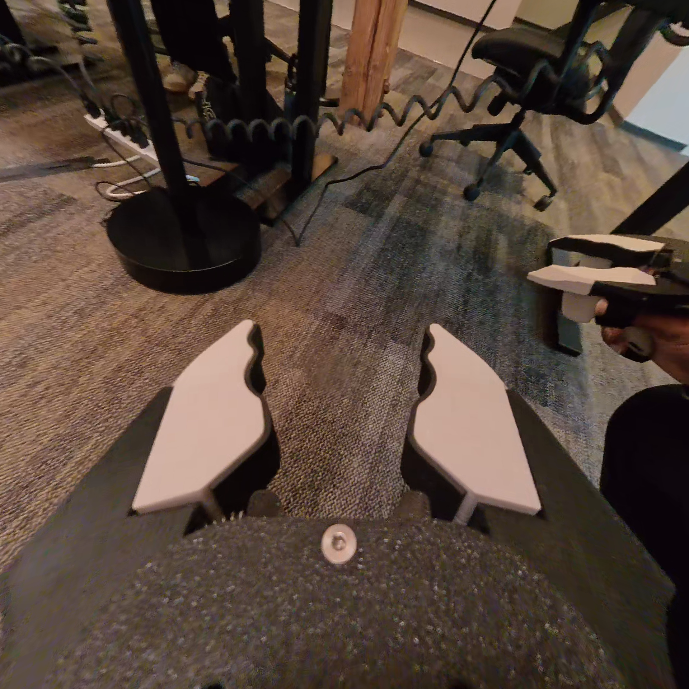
**Find the distance between the surface at <427, 65> and the camera. I need it in m. Round it. Return JSON.**
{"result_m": 2.57}

**Next: the surface at <379, 100> or the surface at <5, 289>, which is closer to the camera? Return JSON.**
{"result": "surface at <5, 289>"}

**Would you say the surface at <24, 388> is behind the surface at <632, 168>, depth-wise, from the camera's view? Return JSON.**
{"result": false}

**Tell me the distance between the camera and the surface at <117, 423>. I need it in m. Round it. Return JSON.**
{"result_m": 0.56}

**Can you tell how far the surface at <29, 213> is from the camera, in m? Round it. Return JSON.**
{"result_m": 0.80}

**The surface at <632, 168> and the surface at <427, 65>: distance, in m? Round it. Return JSON.**
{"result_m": 1.87}

**Find the distance between the surface at <5, 289> and the surface at <379, 100>. I need it in m. Round it. Return JSON.**
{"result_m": 1.63}

**Could you tell me how far apart the surface at <24, 388> and the surface at <117, 423> really are, in m? Round it. Return JSON.**
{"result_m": 0.19}

